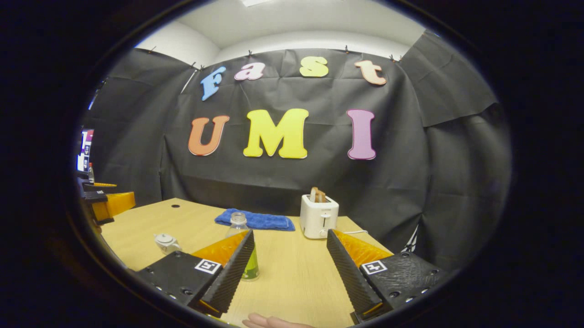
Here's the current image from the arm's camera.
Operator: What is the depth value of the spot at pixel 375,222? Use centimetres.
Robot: 65.9 centimetres
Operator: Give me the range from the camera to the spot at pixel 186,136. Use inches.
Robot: 35.1 inches
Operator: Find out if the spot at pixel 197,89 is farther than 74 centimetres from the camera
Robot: Yes
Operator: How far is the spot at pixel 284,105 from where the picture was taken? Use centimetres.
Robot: 79.9 centimetres
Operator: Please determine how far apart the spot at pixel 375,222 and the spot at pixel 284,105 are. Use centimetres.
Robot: 91.2 centimetres
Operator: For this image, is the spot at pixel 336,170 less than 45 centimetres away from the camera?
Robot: No
